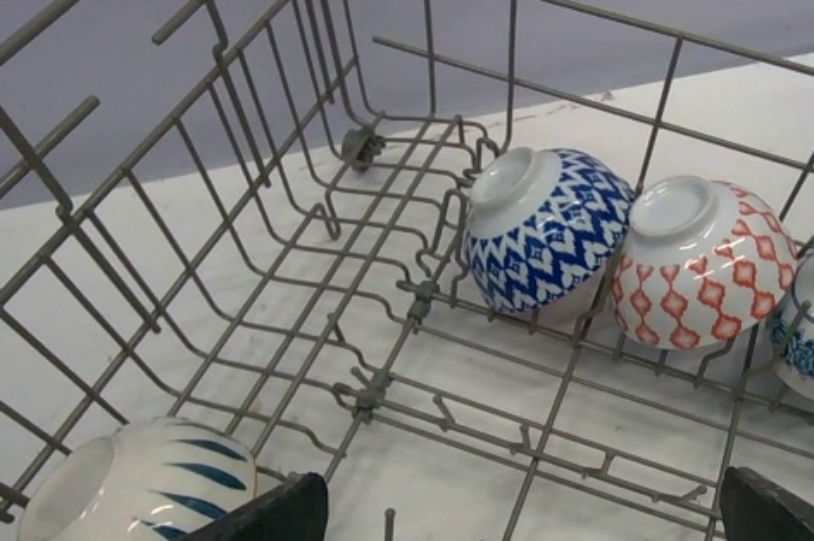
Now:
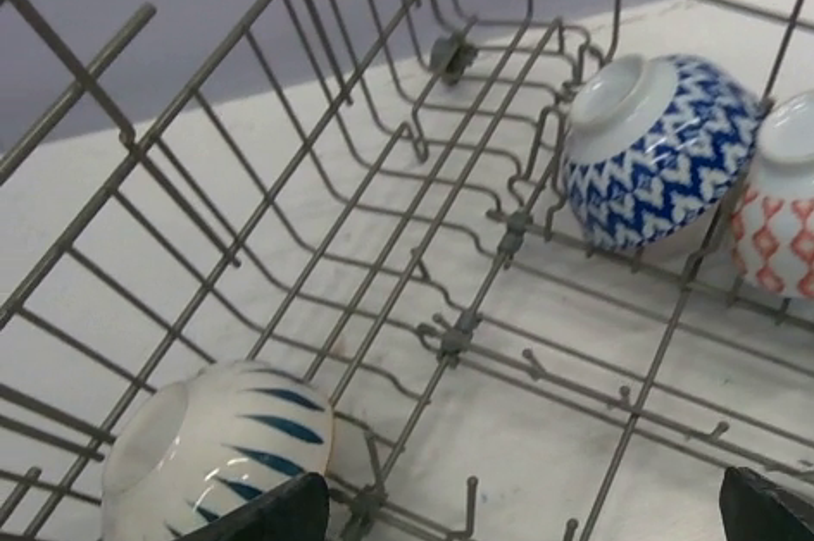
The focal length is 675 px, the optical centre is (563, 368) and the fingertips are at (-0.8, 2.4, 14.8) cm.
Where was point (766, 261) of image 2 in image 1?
[642, 318]
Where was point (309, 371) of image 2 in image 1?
[228, 428]
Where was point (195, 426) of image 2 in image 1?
[120, 476]
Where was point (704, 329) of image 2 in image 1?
[596, 382]
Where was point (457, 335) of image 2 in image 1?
[371, 392]
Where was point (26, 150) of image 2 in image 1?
out of view
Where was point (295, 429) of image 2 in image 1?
[220, 476]
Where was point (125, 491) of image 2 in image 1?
out of view
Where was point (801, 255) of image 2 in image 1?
[670, 312]
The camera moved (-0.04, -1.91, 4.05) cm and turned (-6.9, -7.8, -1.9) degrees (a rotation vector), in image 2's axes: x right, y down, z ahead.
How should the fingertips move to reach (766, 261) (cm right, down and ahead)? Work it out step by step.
In image 1: (642, 318)
Lens distortion: small
Without the rotation = (642, 318) rotated by (6.9, 7.8, 1.9) degrees = (743, 237)
Shift in y = 237 - 261 = -24 px
Pixels from centre = 237 - 368 = -131 px
Depth = (focal length × move down - pixels from centre × move ahead) / shift = (675 × (-1.91) - (-131) × 4.05) / (-24) = (-1289.25 - (-530.55)) / (-24) = -758.7 / (-24) = 31.6 cm
Right of the camera = (x - centre x) × depth / focal length = (766 - 563) × 31.6 / 675 = 9.5 cm
Down from the camera = (y - centre y) × depth / focal length = (261 - 368) × 31.6 / 675 = -5.0 cm
Offset = (right, down, depth) - fingertips = (9.5, -5.0, 31.6) - (-0.8, 2.4, 14.8) = (10.3, -7.4, 16.8) cm
Between the fingers? no
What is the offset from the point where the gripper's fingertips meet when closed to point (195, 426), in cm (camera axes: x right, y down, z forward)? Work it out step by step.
In image 1: (120, 476)
Lens distortion: small
Without the rotation = (120, 476) rotated by (6.9, 7.8, 1.9) degrees = (243, 377)
Shift in y = 377 - 426 = -49 px
Pixels from centre = 377 - 368 = 9 px
Depth = (focal length × move down - pixels from centre × move ahead) / shift = (675 × (-1.91) - 9 × 4.05) / (-49) = (-1289.25 - 36.45) / (-49) = -1325.7 / (-49) = 27.1 cm
Right of the camera = (x - centre x) × depth / focal length = (195 - 563) × 27.1 / 675 = -14.8 cm
Down from the camera = (y - centre y) × depth / focal length = (426 - 368) × 27.1 / 675 = 2.3 cm
Offset = (right, down, depth) - fingertips = (-14.8, 2.3, 27.1) - (-0.8, 2.4, 14.8) = (-14.0, -0.1, 12.3) cm
Between the fingers? no
